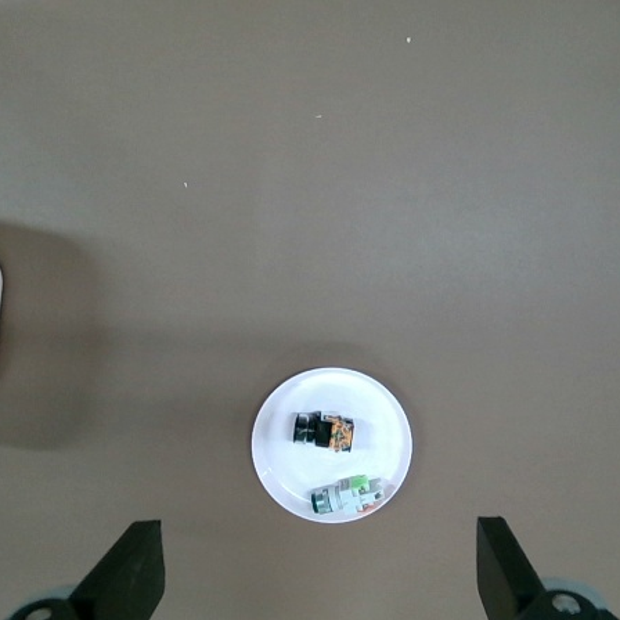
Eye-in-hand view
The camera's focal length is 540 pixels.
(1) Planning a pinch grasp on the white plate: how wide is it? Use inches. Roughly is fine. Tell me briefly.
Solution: The width of the white plate is 7 inches.
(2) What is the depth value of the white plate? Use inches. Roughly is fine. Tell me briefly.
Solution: The depth of the white plate is 25 inches.
